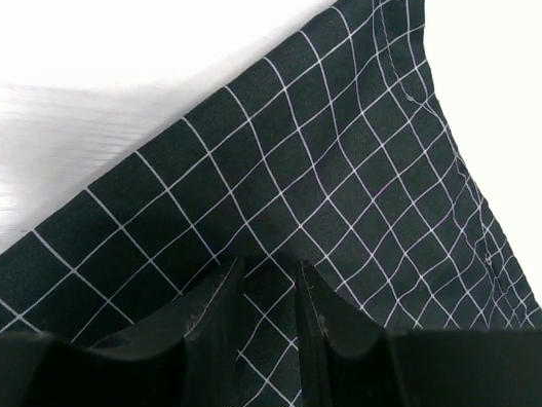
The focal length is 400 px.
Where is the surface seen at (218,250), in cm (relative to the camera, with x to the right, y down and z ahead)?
(-1.8, 1.6, 14.1)

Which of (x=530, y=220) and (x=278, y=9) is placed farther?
(x=530, y=220)

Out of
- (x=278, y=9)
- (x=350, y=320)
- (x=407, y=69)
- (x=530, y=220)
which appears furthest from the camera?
(x=530, y=220)

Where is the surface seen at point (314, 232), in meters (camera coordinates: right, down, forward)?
(0.018, 0.012, 0.160)

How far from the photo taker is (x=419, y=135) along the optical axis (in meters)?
0.181

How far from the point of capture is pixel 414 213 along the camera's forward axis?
18.5cm

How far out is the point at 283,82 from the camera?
141 millimetres

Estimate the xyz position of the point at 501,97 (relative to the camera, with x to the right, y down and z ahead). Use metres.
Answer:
(0.126, -0.058, 0.216)

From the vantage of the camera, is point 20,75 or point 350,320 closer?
point 350,320

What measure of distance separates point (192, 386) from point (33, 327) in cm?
6.5

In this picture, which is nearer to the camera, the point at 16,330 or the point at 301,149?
the point at 16,330

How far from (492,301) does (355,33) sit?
16.6 centimetres

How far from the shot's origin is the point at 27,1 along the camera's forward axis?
11.3 cm

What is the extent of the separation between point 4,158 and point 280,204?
3.43 inches

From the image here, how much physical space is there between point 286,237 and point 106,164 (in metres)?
0.069

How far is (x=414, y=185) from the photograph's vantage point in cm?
18.3

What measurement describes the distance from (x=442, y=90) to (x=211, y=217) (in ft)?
0.431

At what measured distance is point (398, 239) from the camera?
183 mm

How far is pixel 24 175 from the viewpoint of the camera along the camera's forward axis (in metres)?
0.114

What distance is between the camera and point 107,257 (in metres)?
0.120

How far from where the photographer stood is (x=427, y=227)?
0.190 meters

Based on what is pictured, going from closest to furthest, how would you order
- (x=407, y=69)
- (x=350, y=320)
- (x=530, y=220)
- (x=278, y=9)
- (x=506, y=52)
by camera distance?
(x=350, y=320)
(x=278, y=9)
(x=407, y=69)
(x=506, y=52)
(x=530, y=220)

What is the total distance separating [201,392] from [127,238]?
0.058 metres
